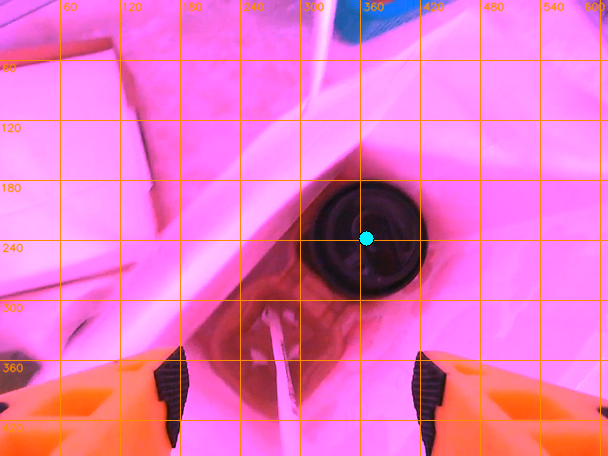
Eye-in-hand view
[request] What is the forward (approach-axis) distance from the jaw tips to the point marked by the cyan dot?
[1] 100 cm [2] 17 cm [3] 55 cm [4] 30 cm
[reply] [2] 17 cm
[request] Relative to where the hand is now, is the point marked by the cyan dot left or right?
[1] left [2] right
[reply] [2] right
